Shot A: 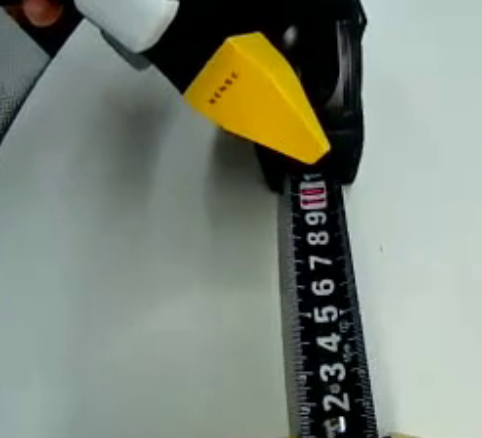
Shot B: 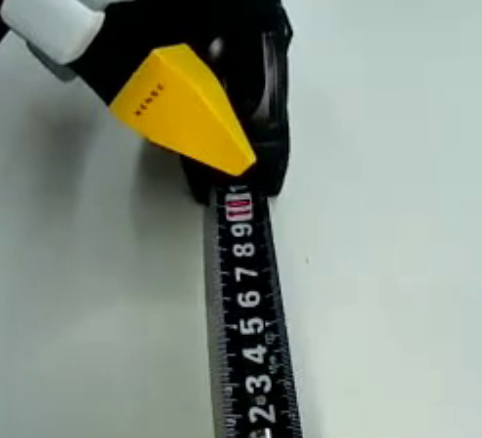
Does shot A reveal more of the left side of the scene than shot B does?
yes

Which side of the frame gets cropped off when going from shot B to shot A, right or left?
right

